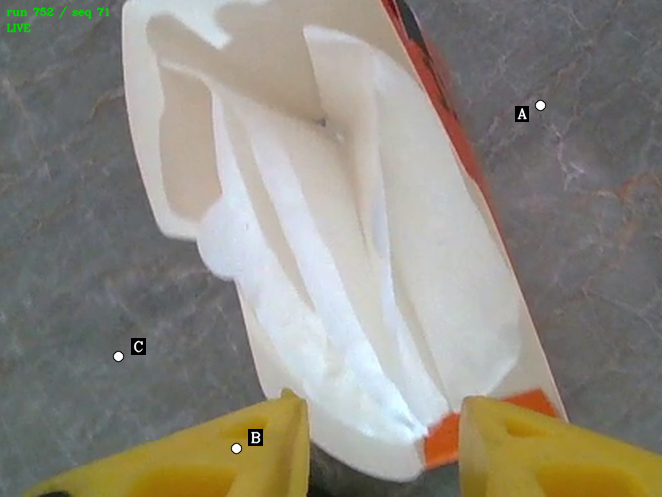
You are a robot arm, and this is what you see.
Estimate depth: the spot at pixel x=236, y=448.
Roughly 3.0 in.

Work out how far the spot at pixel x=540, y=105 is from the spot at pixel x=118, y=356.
They're about 7.6 in apart.

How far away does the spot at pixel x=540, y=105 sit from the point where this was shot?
Depth: 9.1 in.

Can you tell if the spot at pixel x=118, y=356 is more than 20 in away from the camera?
Nope.

